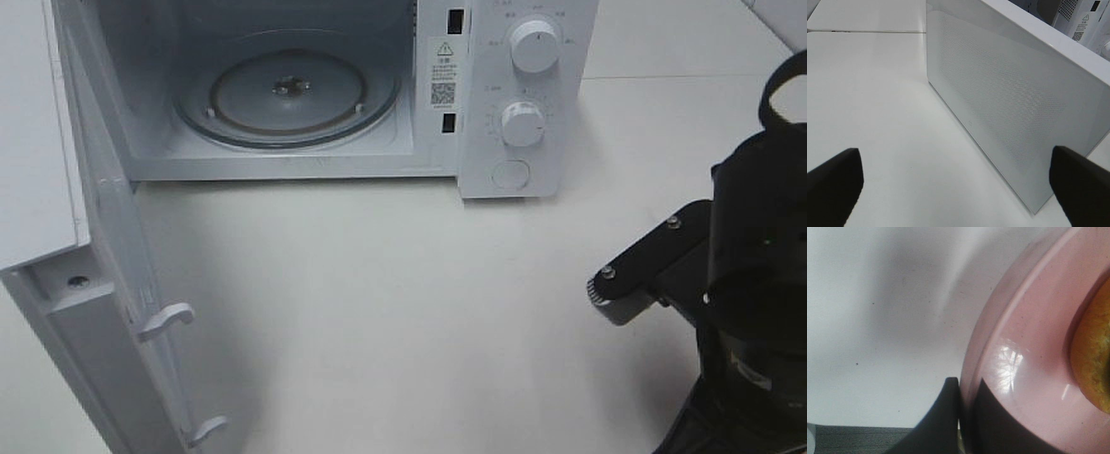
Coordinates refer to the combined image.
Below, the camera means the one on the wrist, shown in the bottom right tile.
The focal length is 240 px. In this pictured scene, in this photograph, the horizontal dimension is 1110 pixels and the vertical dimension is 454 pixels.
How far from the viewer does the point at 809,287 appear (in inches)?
5.28

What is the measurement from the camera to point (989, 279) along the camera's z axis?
192mm

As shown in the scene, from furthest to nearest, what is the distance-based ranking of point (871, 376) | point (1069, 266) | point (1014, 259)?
point (1014, 259), point (871, 376), point (1069, 266)

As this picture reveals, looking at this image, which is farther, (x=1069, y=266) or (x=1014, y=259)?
(x=1014, y=259)

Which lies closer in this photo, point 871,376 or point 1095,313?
point 1095,313

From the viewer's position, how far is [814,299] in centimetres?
13.7

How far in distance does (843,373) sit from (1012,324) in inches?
4.52

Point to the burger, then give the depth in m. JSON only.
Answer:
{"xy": [1093, 364], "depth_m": 0.131}

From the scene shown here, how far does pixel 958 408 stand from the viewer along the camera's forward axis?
0.306 ft

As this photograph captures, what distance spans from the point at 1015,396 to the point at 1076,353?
43 mm

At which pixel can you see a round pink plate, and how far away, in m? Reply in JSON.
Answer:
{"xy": [1030, 369], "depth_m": 0.135}

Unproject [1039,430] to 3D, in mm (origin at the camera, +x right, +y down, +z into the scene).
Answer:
(50, 61, 146)

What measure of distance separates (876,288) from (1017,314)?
9.0 cm

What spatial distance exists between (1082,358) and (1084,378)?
12mm

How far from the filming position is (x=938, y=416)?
78 millimetres

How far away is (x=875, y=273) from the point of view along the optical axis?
0.15 m

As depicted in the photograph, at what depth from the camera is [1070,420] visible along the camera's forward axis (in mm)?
154

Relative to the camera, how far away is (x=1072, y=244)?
11.2 cm

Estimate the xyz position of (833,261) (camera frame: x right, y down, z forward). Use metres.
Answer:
(-0.071, -0.040, 0.136)
